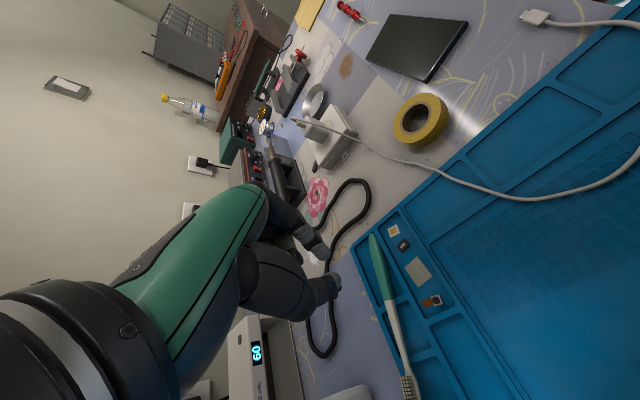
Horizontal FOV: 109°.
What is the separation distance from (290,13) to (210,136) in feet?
4.098

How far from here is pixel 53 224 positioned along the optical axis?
1.673 feet

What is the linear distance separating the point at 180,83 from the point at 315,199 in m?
1.166

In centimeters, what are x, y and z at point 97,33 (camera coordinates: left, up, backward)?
(102.6, 76.8, -105.8)

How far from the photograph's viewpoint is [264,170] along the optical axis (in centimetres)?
66.7

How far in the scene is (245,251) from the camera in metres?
0.096

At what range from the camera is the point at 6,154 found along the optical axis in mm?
548

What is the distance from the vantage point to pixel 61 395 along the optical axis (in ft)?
0.131

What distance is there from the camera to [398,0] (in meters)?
0.366

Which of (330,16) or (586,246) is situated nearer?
(586,246)

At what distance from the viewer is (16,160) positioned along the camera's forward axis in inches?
21.70

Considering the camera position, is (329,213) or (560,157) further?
(329,213)

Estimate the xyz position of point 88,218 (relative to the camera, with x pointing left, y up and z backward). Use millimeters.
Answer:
(560, -45, -555)

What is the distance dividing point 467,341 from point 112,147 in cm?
97.7

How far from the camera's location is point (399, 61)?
0.329 metres

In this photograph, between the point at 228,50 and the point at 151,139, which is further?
the point at 228,50

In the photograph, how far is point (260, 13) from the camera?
117.3cm

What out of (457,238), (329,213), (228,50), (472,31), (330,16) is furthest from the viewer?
(228,50)

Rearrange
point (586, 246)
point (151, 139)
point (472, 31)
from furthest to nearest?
point (151, 139) → point (472, 31) → point (586, 246)

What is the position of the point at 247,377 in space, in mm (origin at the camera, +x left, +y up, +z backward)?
(111, -272, -352)

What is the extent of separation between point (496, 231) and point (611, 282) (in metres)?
0.070

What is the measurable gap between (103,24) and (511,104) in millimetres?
1733

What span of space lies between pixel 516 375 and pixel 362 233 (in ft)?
0.662
